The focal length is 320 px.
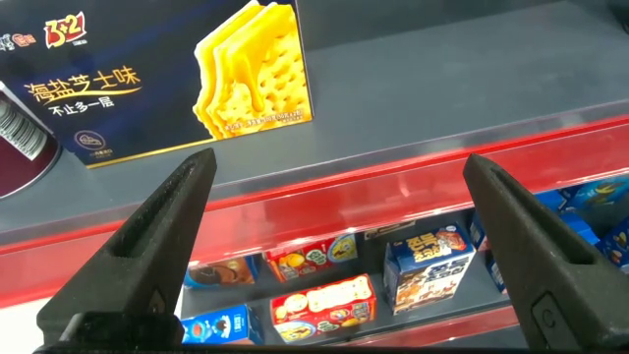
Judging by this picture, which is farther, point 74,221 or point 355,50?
point 355,50

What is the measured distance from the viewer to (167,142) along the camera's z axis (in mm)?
210

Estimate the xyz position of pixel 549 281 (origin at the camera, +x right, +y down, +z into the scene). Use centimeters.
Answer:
(5.8, 2.5, 7.9)

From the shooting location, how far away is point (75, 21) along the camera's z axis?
0.150 metres

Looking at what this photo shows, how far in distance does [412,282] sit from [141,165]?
356mm

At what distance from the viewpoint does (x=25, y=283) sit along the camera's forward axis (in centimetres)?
20.9

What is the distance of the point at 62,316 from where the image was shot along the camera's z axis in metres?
0.065

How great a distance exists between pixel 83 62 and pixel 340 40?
0.626ft

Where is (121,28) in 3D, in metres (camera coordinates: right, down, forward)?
(-0.094, -0.074, 0.156)

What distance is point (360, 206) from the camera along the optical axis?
0.701ft

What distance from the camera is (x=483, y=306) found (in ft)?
1.628

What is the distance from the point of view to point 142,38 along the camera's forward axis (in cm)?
16.1

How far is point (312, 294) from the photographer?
455mm

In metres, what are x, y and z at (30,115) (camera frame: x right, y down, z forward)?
(-0.187, -0.043, 0.210)

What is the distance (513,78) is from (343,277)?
15.67 inches

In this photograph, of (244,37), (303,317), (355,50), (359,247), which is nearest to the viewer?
(244,37)

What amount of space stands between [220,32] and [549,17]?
280 mm

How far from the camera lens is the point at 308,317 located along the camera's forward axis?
444 mm

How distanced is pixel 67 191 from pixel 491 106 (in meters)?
0.284

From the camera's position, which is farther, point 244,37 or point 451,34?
point 451,34

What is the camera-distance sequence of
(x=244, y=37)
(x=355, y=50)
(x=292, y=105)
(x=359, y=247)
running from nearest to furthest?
1. (x=244, y=37)
2. (x=292, y=105)
3. (x=355, y=50)
4. (x=359, y=247)

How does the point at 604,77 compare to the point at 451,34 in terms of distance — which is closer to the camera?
the point at 604,77

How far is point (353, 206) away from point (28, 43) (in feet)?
0.629
